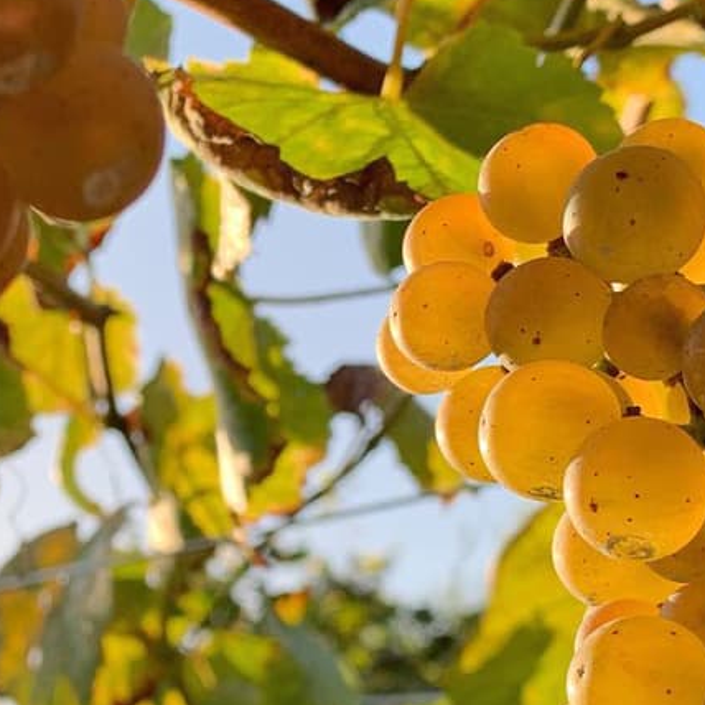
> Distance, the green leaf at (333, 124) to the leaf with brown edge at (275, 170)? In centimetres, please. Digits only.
1.3
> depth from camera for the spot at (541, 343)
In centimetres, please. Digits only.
27.8
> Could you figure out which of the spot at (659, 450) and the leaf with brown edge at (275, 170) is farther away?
leaf with brown edge at (275, 170)
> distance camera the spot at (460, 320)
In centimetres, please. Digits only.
29.0
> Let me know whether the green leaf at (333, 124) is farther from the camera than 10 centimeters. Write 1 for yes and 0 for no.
1
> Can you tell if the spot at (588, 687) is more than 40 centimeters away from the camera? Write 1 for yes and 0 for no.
0
